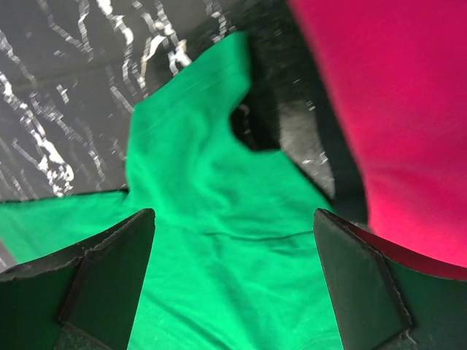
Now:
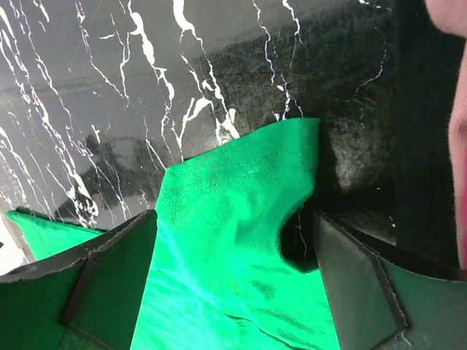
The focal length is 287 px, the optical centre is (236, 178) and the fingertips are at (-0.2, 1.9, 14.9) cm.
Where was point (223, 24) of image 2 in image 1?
out of view
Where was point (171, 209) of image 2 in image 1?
[143, 141]
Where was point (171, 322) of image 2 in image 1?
[156, 266]
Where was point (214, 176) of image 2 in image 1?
[175, 100]
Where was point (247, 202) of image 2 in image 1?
[204, 115]
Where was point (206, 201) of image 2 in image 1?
[171, 125]
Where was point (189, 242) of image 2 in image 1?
[162, 167]
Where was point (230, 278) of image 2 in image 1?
[200, 194]
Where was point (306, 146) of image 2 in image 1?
[240, 54]
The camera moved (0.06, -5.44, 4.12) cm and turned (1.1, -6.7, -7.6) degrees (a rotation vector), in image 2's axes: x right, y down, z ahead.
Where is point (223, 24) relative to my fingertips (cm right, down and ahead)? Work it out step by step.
Same point in image 1: out of view, so can't triangulate
Depth ≈ 13.6 cm
Right of the camera = (x − centre x) × depth ÷ focal length = (223 − 236) × 13.6 ÷ 287 = -0.6 cm
Down from the camera = (y − centre y) × depth ÷ focal length = (24 − 178) × 13.6 ÷ 287 = -7.3 cm
Offset = (right, down, depth) − fingertips = (-0.6, -7.3, 13.6) − (-0.2, 1.9, 14.9) = (-0.4, -9.2, -1.3) cm
Is that point where the fingertips would close? no
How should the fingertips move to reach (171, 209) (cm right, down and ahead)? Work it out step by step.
Same point in image 1: (143, 141)
Lens distortion: small
Corrected for the turn = (143, 141) rotated by (-1.1, 6.7, 7.6) degrees = (184, 138)
Disparity in y = 138 − 209 = -71 px
Pixels from centre = 138 − 178 = -40 px
Depth = (focal length × move down − pixels from centre × move ahead) ÷ disparity = (287 × (-5.44) − (-40) × 4.12) ÷ (-71) = (-1561.28 − (-164.8)) ÷ (-71) = -1396.48 ÷ (-71) = 19.7 cm
Right of the camera = (x − centre x) × depth ÷ focal length = (171 − 236) × 19.7 ÷ 287 = -4.5 cm
Down from the camera = (y − centre y) × depth ÷ focal length = (209 − 178) × 19.7 ÷ 287 = 2.1 cm
Offset = (right, down, depth) − fingertips = (-4.5, 2.1, 19.7) − (-0.2, 1.9, 14.9) = (-4.3, 0.2, 4.8) cm
Is that point where the fingertips would close? no
